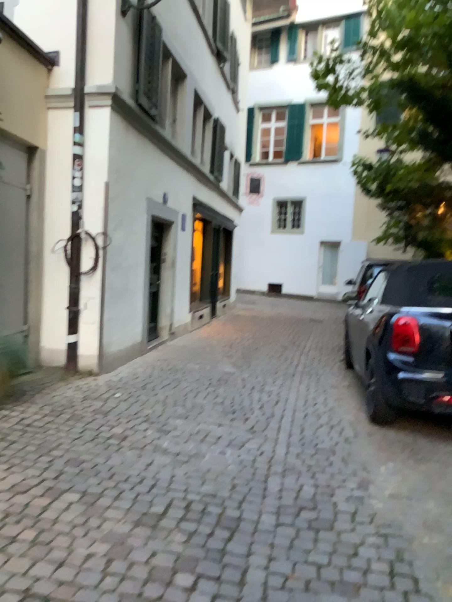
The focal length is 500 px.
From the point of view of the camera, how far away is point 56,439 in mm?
3412

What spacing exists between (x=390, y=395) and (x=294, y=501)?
147 cm

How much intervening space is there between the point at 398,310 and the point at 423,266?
531mm

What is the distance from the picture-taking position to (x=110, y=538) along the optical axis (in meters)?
2.29

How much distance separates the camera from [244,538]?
7.86ft

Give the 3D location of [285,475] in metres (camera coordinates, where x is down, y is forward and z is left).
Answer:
(1.14, 3.14, -0.38)

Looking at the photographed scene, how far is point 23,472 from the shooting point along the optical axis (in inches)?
114

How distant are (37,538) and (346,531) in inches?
57.7

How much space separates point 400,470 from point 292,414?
131 centimetres

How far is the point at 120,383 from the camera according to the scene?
4.99 meters

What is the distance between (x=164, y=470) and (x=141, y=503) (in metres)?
0.44

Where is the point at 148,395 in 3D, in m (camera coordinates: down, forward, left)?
(0.94, 4.66, 0.72)

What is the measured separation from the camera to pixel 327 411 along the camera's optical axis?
456 cm

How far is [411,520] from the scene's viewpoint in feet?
8.61

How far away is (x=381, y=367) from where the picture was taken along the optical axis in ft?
13.0

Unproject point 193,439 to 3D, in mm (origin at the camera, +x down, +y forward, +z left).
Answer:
(1059, 3637, 233)

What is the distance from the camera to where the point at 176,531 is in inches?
94.5
